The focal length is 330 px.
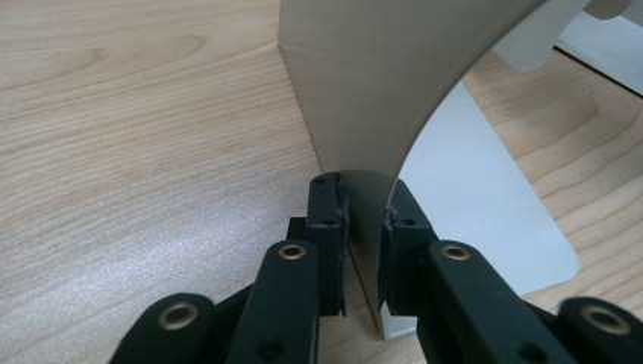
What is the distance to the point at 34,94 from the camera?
0.121m

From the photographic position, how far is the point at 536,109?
0.165 meters

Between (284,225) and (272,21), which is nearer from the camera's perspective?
(284,225)

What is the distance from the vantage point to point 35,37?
0.135 metres

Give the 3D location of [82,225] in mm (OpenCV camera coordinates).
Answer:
(-73, 13, 100)

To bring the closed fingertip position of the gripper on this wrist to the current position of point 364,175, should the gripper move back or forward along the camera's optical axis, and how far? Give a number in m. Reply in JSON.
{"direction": "back", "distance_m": 0.033}

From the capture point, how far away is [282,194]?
116mm

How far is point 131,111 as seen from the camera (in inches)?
4.88

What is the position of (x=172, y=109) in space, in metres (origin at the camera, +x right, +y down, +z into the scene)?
(-0.058, -0.028, 0.128)

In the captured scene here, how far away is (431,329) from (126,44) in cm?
15.8

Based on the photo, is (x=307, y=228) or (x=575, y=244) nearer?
(x=307, y=228)

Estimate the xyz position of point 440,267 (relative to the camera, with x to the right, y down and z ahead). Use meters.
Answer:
(0.023, 0.017, 0.064)

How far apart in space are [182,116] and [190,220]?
45 mm

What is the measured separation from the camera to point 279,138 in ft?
0.422

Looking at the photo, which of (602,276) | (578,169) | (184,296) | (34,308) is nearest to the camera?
(184,296)

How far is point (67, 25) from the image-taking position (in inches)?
5.57

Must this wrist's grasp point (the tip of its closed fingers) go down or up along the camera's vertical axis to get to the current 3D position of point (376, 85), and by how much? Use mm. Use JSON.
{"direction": "up", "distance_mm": 28}

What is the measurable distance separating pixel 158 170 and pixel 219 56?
0.063 m

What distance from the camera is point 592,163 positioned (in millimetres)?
151

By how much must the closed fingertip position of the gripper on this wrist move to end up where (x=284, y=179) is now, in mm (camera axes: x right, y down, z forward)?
(-23, -8, 6)

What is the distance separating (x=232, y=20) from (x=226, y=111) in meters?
0.060

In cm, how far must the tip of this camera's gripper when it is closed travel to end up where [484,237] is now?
5.2

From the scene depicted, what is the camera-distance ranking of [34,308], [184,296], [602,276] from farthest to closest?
1. [602,276]
2. [34,308]
3. [184,296]

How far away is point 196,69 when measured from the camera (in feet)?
0.461

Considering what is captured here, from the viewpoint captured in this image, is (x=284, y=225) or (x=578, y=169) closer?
(x=284, y=225)

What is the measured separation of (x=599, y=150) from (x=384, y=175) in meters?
0.147
